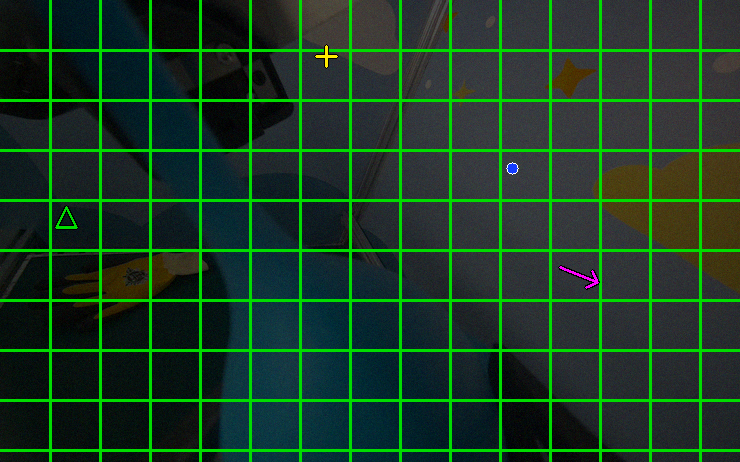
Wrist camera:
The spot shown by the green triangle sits 0.559 m from the camera.
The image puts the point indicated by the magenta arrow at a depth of 0.381 m.
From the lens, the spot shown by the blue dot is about 0.492 m away.
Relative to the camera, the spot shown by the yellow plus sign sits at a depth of 0.612 m.
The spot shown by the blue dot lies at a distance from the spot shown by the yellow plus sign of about 0.476 m.
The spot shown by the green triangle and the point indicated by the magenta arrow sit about 1.012 m from each other.
